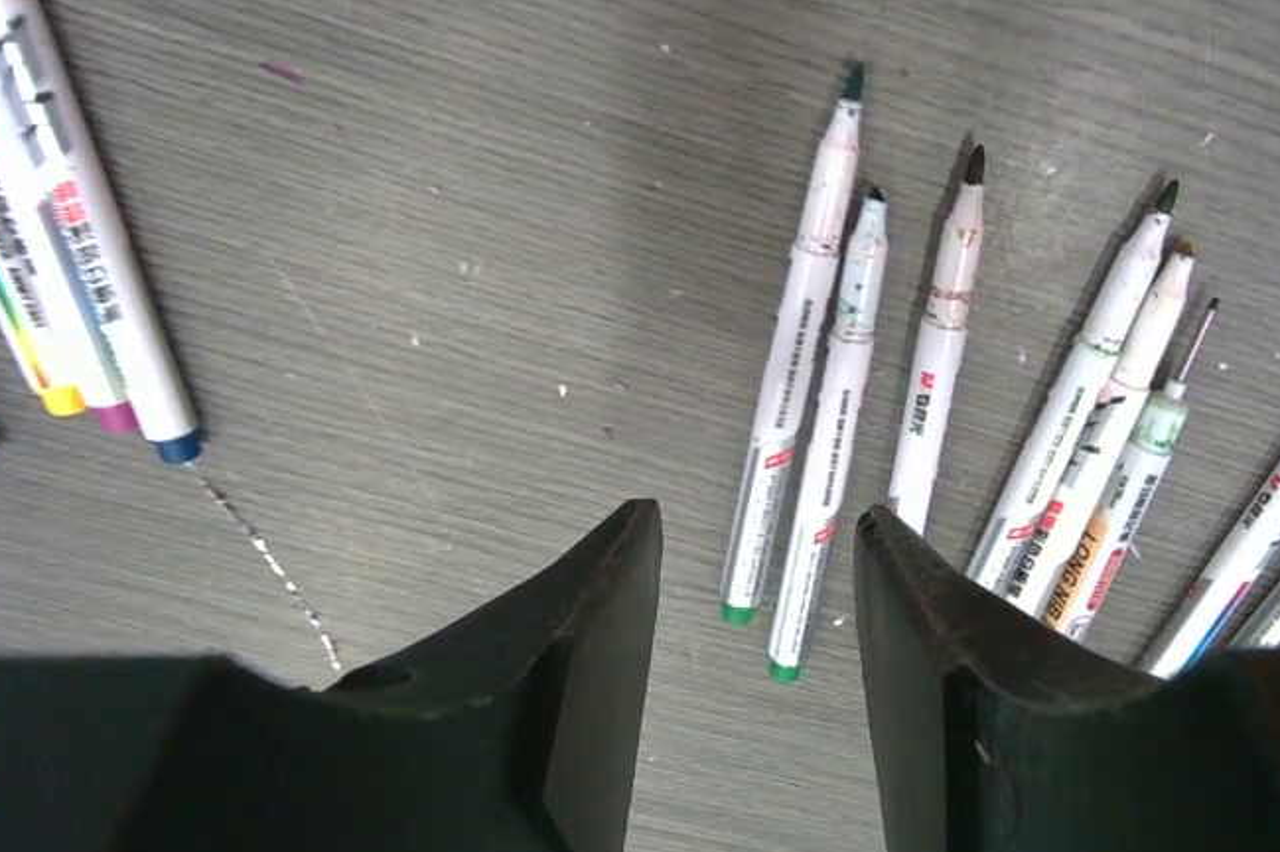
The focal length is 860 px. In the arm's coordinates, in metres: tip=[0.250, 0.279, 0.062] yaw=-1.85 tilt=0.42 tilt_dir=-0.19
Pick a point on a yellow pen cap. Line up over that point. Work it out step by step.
Yellow pen cap: at (62, 399)
Spot straight below the gripper: (762, 413)
Offset right in the image: about -0.159 m
Offset up in the image: about 0.000 m
Image right, in the arm's axes = (cos(yaw), sin(yaw)) = (cos(-1.85), sin(-1.85)) = (-0.276, -0.961)
Image up, in the arm's axes = (-sin(yaw), cos(yaw)) = (0.961, -0.276)
Move = offset right * image right + offset up * image up = -0.159 * (-0.276, -0.961) + 0.000 * (0.961, -0.276) = (0.044, 0.153) m
Goal = tip + move = (0.250, 0.279) + (0.044, 0.153) = (0.294, 0.432) m
Distance to move = sqrt(0.044^2 + 0.153^2) = 0.159 m
Already lined up (within 0.02 m)? 0.159 >= 0.02, so no
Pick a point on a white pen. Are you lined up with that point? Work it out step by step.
White pen: at (937, 350)
Spot straight below the gripper: (762, 413)
Offset right in the image: about 0.037 m
Offset up in the image: about 0.016 m
Image right, in the arm's axes = (cos(yaw), sin(yaw)) = (cos(-1.85), sin(-1.85)) = (-0.276, -0.961)
Image up, in the arm's axes = (-sin(yaw), cos(yaw)) = (0.961, -0.276)
Move = offset right * image right + offset up * image up = 0.037 * (-0.276, -0.961) + 0.016 * (0.961, -0.276) = (0.005, -0.040) m
Goal = tip + move = (0.250, 0.279) + (0.005, -0.040) = (0.255, 0.239) m
Distance to move = sqrt(0.005^2 + (-0.040)^2) = 0.040 m
Lined up (within 0.02 m)? 0.040 >= 0.02, so no
